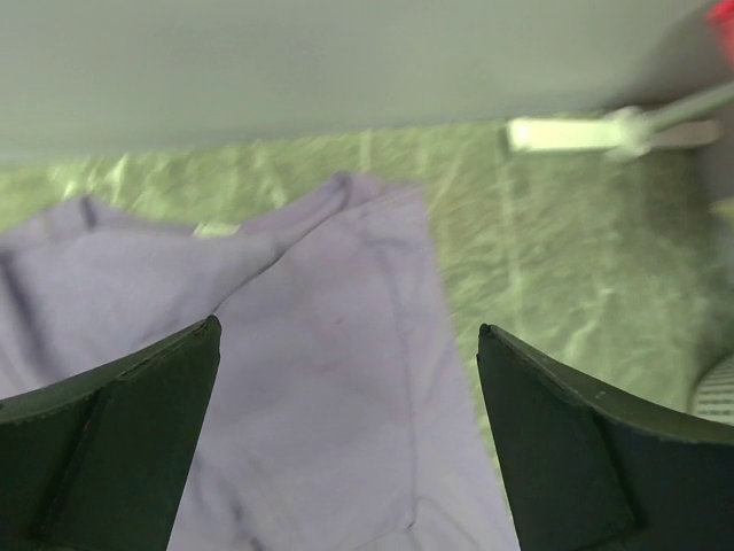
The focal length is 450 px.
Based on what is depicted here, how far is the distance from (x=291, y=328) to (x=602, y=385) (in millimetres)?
236

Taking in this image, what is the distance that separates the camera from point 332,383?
0.313 m

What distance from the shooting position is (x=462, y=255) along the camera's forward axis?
385mm

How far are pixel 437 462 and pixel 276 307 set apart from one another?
17.0 cm

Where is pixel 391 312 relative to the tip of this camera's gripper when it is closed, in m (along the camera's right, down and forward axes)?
(0.026, 0.009, 0.195)

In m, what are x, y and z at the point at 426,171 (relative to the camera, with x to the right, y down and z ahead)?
(0.052, -0.091, 0.382)

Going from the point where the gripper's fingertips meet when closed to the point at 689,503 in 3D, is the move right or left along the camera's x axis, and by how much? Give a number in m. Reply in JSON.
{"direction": "right", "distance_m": 0.046}

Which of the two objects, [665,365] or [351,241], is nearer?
[351,241]

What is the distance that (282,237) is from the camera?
31.5 centimetres

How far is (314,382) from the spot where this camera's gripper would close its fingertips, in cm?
17.0

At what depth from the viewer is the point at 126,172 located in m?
0.276

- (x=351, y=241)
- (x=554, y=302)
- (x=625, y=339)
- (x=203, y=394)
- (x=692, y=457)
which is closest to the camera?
(x=692, y=457)

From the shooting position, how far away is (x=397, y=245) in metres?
0.357

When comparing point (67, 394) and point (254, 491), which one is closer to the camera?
point (67, 394)

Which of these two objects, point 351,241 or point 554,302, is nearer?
point 351,241

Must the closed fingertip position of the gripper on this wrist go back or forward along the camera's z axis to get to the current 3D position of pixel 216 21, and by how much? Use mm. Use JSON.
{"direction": "forward", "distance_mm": 55}

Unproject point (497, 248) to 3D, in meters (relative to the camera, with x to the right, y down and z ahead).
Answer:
(0.119, -0.027, 0.404)

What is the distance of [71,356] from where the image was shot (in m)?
0.248

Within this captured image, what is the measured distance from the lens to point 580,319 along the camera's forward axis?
0.438 meters

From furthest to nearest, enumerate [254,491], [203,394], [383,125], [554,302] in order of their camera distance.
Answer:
[554,302]
[383,125]
[254,491]
[203,394]

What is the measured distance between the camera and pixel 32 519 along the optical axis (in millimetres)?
69

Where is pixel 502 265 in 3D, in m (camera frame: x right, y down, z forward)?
(0.124, -0.011, 0.404)

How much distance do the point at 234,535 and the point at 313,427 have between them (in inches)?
3.08

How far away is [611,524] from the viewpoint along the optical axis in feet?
0.227

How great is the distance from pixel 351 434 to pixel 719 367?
0.458 metres

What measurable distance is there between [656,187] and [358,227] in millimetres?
414

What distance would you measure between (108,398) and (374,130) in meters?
0.320
